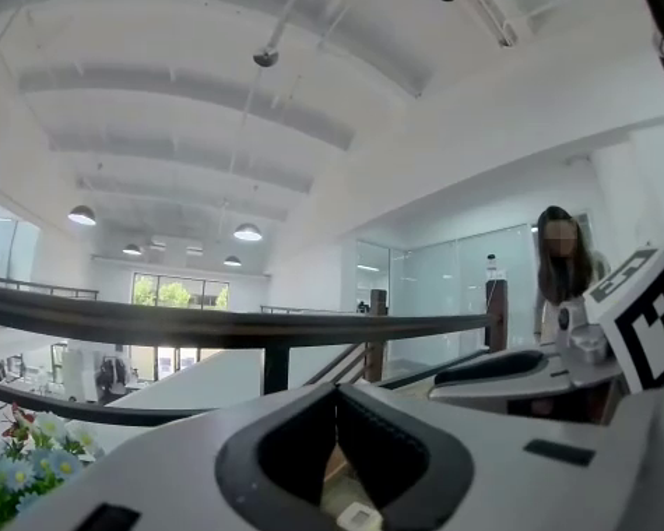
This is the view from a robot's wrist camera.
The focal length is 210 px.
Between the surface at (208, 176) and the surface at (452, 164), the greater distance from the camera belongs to the surface at (208, 176).
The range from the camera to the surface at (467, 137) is 5.1 ft.
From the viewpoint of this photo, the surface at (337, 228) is 10.7 ft away.
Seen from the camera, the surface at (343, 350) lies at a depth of 7.3 ft.
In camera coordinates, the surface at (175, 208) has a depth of 14.3 ft.
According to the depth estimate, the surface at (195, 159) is 10.7 ft from the camera.
